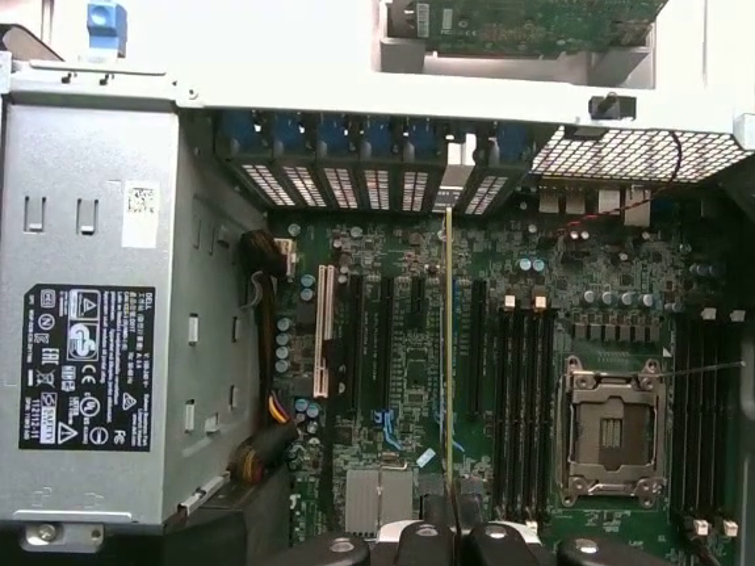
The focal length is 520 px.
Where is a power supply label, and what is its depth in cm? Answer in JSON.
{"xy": [86, 369], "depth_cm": 19.9}
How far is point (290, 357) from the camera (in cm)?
34.6
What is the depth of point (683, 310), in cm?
35.6
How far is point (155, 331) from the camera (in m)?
0.201
